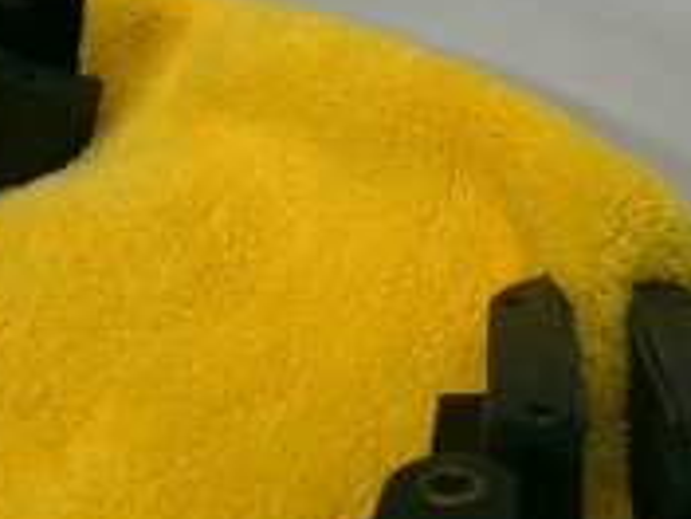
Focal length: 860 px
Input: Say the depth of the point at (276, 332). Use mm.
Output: That's 118 millimetres.
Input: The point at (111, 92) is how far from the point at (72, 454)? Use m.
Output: They're about 0.08 metres apart.
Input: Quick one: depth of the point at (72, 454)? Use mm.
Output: That's 114 millimetres.
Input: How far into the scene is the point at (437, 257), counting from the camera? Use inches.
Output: Its depth is about 4 inches.
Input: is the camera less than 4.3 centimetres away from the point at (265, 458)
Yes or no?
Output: no
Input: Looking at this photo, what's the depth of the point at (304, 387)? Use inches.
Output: Somewhere near 4 inches.
